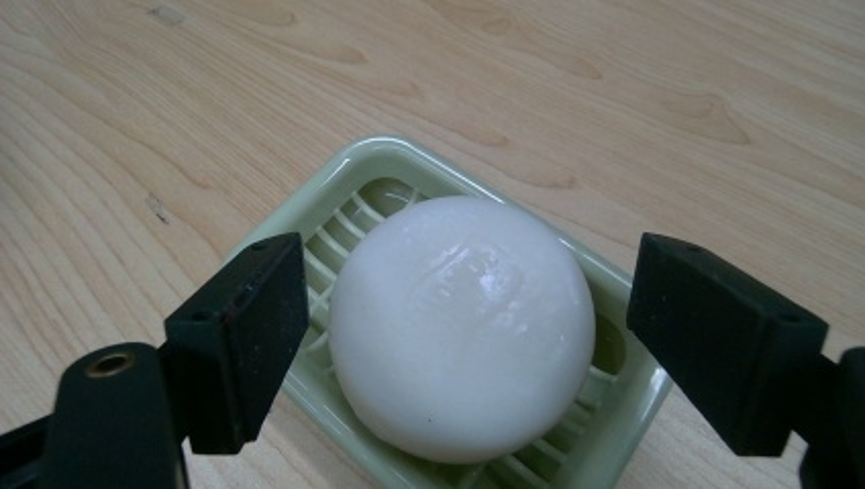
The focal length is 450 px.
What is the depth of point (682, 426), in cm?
13.7
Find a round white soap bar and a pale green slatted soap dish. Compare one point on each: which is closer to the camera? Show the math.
Round white soap bar: pixel (464, 314), depth ≈ 10.2 cm
Pale green slatted soap dish: pixel (382, 176), depth ≈ 15.7 cm
Compare the depths: 10.2 < 15.7
Answer: round white soap bar
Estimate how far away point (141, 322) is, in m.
0.16
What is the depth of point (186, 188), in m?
0.19
